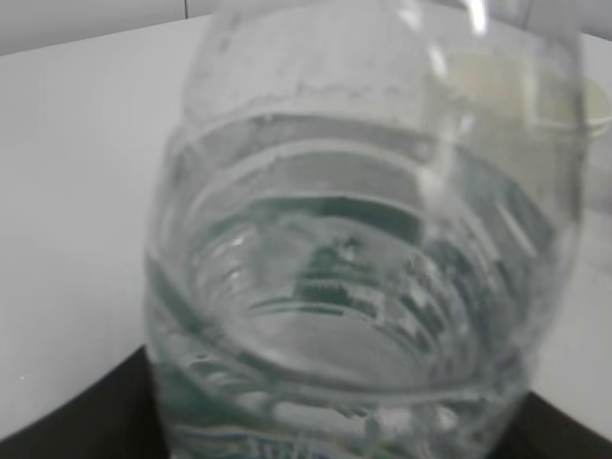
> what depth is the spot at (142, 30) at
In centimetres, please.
Depth: 41.8 cm.
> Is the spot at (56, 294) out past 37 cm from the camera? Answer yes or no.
no
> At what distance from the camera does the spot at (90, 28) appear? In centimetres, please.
It's roughly 40.1 cm from the lens.
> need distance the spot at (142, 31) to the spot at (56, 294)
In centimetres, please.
It comes to 30.3 cm.
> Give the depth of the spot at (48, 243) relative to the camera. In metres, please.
Depth: 0.205 m.
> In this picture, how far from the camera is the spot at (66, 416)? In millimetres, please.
It's 74 mm away.
